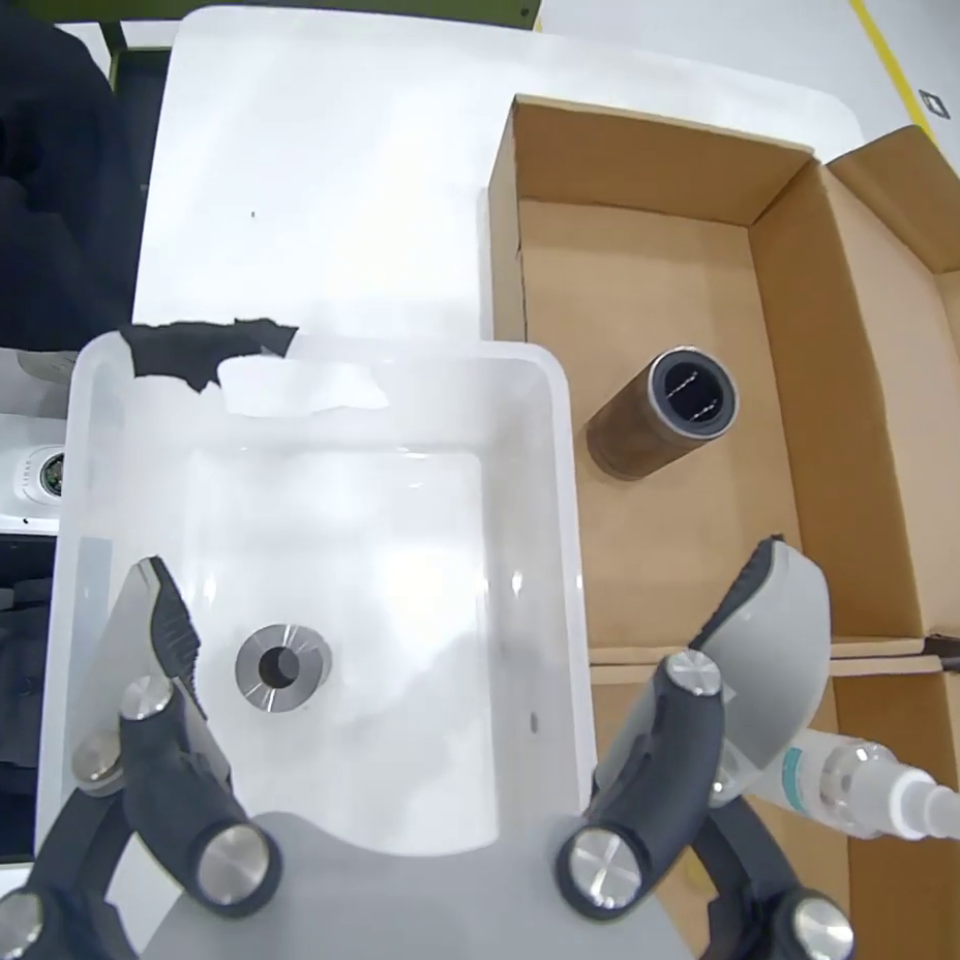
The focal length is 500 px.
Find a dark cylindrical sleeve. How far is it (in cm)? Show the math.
Pixel: (665, 411)
Edges: (589, 451), (728, 374)
Span in the image = sqrt((728 - 589)^2 + (451 - 374)^2) = 159 px
Physical span: about 8.4 cm
Distance = focal length * physical span / span in the image = 500 * 8.4 / 159 = 26.4 cm
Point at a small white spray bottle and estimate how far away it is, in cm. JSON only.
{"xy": [874, 793], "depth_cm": 17.8}
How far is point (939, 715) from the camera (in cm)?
24.0
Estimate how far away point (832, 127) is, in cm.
40.3
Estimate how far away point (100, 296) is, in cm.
50.9
